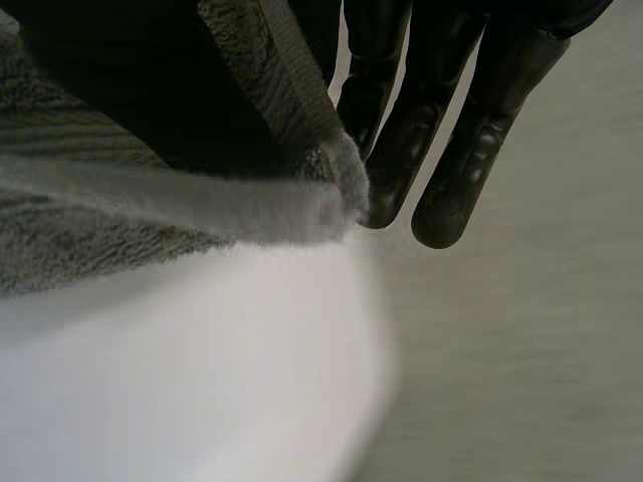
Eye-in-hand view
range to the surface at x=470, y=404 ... 24.9in
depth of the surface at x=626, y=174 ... 18.7in
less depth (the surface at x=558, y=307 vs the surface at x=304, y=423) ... The surface at x=304, y=423
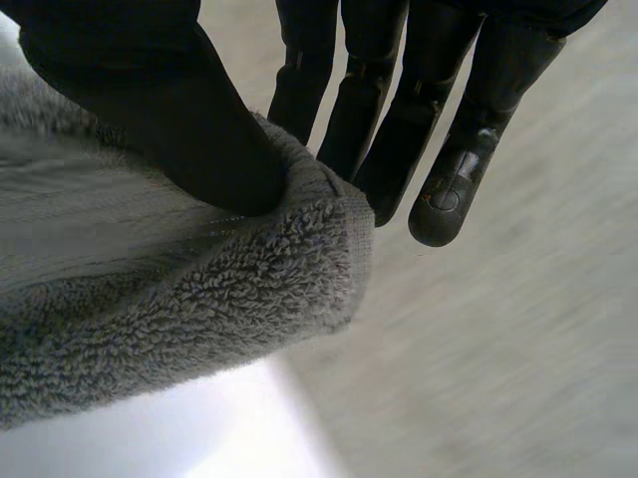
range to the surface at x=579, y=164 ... 20.1in
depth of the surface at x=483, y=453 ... 19.5in
